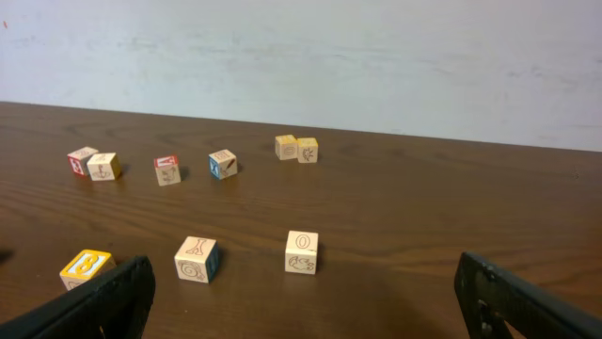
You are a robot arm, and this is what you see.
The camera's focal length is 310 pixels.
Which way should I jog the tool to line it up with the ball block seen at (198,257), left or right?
left
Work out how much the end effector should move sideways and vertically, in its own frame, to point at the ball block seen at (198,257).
left: 92 mm; down: 118 mm
